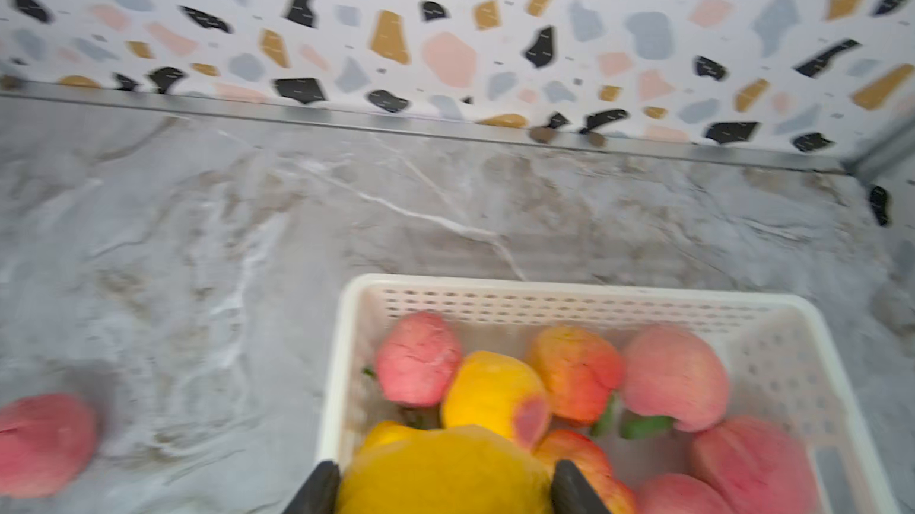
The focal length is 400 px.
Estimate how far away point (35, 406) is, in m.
0.266
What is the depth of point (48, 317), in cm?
33.7
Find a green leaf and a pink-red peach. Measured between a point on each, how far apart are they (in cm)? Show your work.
Green leaf: at (639, 426), depth ≈ 30.1 cm
Pink-red peach: at (678, 384), depth ≈ 27.4 cm
Difference across the image ≈ 4.0 cm
Depth difference = 30.1 − 27.4 = 2.7 cm
Distance = √(difference across the image² + depth difference²) = √(4.0² + 2.7²) = 4.8 cm
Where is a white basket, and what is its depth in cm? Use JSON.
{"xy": [765, 332], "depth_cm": 30.8}
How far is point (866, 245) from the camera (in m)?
0.414
